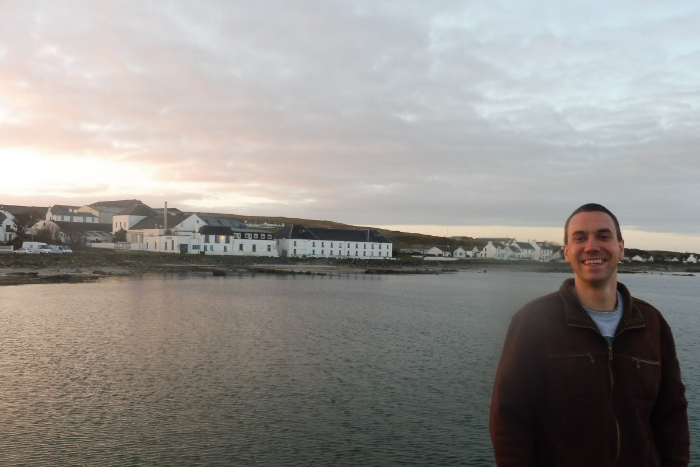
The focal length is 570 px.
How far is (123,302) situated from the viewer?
31344mm

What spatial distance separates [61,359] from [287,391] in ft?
25.2

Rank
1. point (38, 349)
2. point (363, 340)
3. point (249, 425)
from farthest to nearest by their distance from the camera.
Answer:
1. point (363, 340)
2. point (38, 349)
3. point (249, 425)

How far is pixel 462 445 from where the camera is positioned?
34.9 ft

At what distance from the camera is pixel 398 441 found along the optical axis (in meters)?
10.7

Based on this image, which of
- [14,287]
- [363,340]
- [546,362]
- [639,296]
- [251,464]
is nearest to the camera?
[546,362]

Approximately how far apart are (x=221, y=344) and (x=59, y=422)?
8744 millimetres

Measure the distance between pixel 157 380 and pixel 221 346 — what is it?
4.89m

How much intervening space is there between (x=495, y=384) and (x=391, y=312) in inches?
1107

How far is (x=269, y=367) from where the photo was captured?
16.3 meters

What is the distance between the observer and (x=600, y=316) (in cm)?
328

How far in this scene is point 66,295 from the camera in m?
33.9

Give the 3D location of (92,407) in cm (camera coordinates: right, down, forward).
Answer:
(-552, 372, 1215)

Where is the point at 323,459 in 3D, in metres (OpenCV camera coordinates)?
(-0.46, 3.88, 9.77)

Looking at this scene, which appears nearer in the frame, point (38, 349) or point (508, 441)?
point (508, 441)

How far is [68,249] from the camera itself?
6700cm

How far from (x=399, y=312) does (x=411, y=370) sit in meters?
15.0

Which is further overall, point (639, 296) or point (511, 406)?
point (639, 296)

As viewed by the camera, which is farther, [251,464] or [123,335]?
[123,335]

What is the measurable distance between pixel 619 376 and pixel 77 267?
61222 millimetres

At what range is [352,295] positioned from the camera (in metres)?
41.8

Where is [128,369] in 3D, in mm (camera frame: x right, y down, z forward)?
(-6134, 3774, 15711)

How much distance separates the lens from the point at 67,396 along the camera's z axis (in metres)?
12.9
